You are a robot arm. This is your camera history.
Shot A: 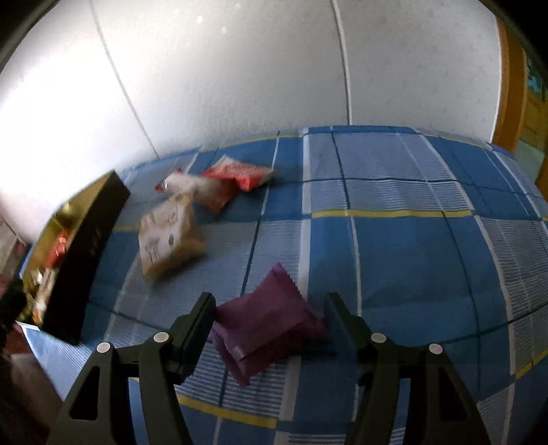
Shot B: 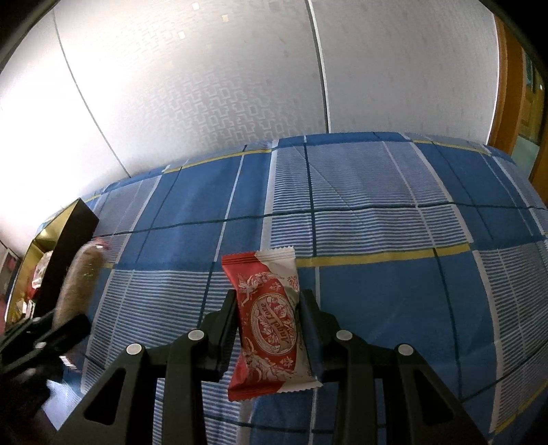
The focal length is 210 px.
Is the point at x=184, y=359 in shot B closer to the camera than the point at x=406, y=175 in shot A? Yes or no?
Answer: yes
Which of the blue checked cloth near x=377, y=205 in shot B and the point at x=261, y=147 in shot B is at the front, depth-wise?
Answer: the blue checked cloth near x=377, y=205 in shot B
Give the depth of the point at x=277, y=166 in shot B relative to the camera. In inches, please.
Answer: 10.1 inches
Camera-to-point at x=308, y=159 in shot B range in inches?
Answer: 10.0 inches
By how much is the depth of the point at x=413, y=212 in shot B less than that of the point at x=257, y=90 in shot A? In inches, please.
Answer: 4.2 inches
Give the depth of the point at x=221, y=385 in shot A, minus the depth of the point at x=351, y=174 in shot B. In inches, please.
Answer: -4.6 inches
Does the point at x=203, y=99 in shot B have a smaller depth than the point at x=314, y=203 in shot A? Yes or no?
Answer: no
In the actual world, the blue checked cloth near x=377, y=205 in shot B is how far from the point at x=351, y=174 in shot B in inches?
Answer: 2.2 inches
